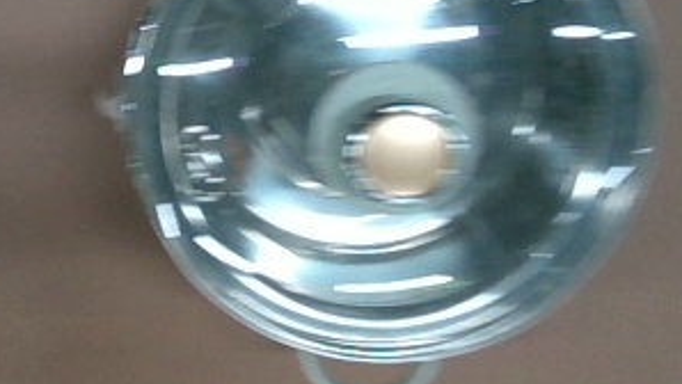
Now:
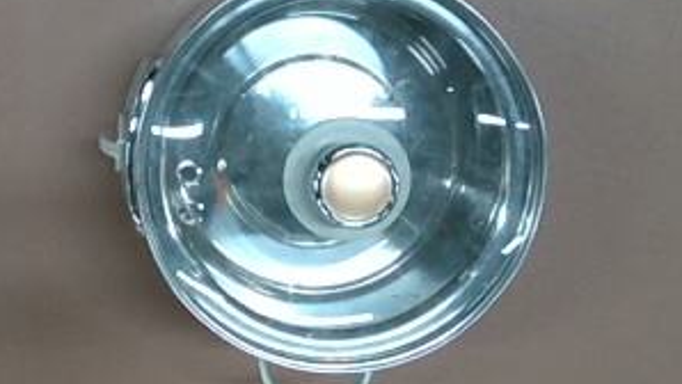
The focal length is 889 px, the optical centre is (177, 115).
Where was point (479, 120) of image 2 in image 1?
[558, 45]
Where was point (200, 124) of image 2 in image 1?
[218, 66]
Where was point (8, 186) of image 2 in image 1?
[9, 145]
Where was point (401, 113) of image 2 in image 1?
[463, 35]
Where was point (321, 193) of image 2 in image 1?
[360, 161]
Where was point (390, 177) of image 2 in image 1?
[444, 137]
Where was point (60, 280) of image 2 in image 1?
[78, 246]
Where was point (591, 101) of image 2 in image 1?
out of view
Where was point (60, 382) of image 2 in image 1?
[88, 356]
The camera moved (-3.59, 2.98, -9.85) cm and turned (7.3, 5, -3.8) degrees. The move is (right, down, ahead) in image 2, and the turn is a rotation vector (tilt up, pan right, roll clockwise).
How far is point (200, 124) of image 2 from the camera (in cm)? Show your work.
Same point in image 1: (218, 66)
Lens distortion: small
Without the rotation = (218, 66) rotated by (-7.3, -5, 3.8) degrees = (140, 180)
Parallax in x = 140 - 200 = -60 px
Pixels from centre = 140 - 177 = -37 px
Depth = (focal length · move right - pixels from centre · move ahead) / parallax = (889 · (-3.59) - (-37) · (-9.85)) / (-60) = (-3191.51 - 364.45) / (-60) = -3555.96 / (-60) = 59.3 cm
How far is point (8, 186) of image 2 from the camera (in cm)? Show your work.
Same point in image 1: (9, 145)
Lens distortion: small
Without the rotation = (9, 145) rotated by (-7.3, -5, 3.8) degrees = (-81, 247)
Parallax in x = -81 - 8 = -89 px
Pixels from centre = -81 - 177 = -258 px
Depth = (focal length · move right - pixels from centre · move ahead) / parallax = (889 · (-3.59) - (-258) · (-9.85)) / (-89) = (-3191.51 - 2541.3) / (-89) = -5732.81 / (-89) = 64.4 cm
